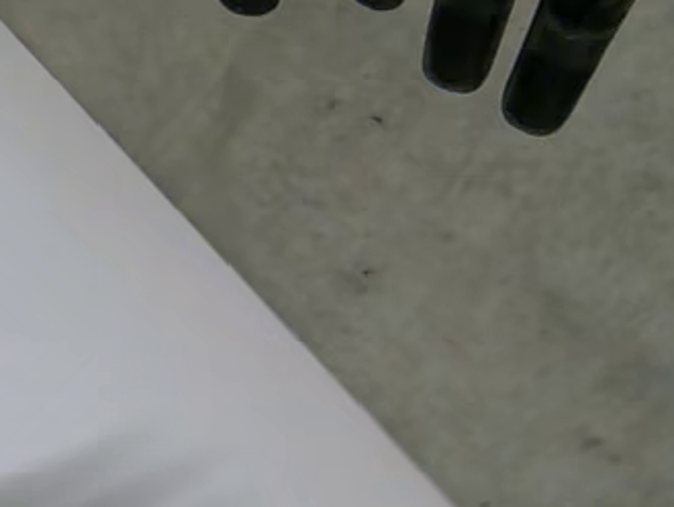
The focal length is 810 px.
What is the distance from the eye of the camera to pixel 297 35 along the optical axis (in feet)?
2.141

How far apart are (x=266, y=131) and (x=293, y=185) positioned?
49 millimetres

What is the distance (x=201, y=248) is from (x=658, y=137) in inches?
13.39

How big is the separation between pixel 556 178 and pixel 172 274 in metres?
0.282

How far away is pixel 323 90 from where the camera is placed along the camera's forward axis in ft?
2.122

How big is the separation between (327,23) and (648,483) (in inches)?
16.14

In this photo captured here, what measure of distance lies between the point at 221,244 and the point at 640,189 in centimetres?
31.7

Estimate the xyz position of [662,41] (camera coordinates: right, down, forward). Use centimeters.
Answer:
(21.3, -13.9, 57.6)

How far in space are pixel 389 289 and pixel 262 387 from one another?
135 mm

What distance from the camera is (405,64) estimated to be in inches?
24.69

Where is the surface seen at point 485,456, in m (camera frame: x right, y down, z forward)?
(0.109, 0.152, 0.614)

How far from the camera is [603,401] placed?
1.931 ft

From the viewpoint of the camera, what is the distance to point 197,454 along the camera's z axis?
0.452 metres

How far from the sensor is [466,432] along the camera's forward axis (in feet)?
2.026

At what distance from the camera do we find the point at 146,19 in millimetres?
693

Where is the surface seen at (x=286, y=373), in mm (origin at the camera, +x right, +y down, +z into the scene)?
(-38, 89, 597)

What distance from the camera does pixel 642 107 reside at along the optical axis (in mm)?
580

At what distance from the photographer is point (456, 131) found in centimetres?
61.7
